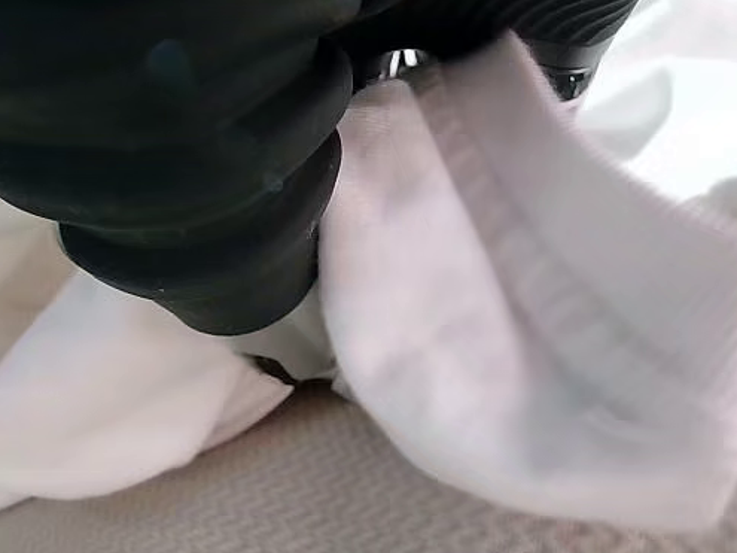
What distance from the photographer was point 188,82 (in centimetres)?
5.2

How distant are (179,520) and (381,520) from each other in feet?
0.165

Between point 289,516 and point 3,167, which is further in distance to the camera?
point 289,516

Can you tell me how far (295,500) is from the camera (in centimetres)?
9.4

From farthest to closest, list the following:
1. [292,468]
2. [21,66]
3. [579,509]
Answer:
[292,468] → [579,509] → [21,66]

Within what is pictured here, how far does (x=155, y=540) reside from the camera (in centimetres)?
10.2

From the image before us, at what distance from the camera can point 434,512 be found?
0.081 m

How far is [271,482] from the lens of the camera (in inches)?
3.88

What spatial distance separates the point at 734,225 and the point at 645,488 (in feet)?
0.140

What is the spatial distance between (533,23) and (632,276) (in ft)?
0.150

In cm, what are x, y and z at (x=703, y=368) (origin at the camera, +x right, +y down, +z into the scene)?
(5.0, 1.4, 6.9)

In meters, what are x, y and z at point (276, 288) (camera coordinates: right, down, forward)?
(-0.014, 0.002, 0.070)

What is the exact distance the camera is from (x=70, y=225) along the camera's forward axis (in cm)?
6.7

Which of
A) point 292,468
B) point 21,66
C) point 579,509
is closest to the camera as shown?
point 21,66

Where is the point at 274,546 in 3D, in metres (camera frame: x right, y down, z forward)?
(-0.018, 0.053, 0.088)

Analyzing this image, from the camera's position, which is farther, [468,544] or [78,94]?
[468,544]

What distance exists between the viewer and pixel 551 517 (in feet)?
0.239

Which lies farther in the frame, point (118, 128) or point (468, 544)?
point (468, 544)

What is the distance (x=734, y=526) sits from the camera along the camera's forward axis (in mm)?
65

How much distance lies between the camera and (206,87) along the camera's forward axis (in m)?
0.053

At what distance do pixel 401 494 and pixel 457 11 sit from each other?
0.085 m

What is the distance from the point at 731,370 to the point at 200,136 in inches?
3.09
